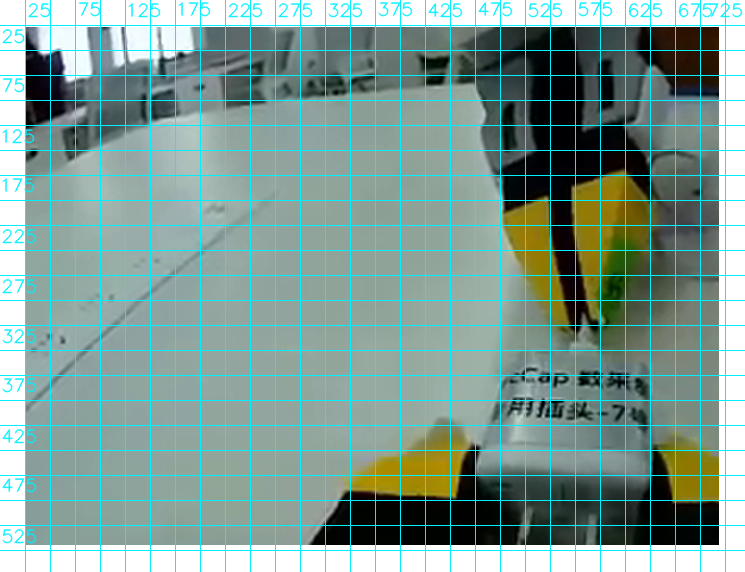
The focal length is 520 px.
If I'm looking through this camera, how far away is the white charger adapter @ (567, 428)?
9.1 centimetres.

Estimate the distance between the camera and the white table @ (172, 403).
20.2 centimetres.

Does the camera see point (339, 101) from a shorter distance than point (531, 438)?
No.

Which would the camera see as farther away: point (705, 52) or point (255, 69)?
Point (255, 69).

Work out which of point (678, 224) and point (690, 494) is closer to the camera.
Point (690, 494).

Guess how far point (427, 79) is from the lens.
238.6 centimetres.

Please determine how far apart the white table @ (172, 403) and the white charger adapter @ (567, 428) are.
16.6 centimetres.

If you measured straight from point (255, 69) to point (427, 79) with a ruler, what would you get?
173.1 centimetres.

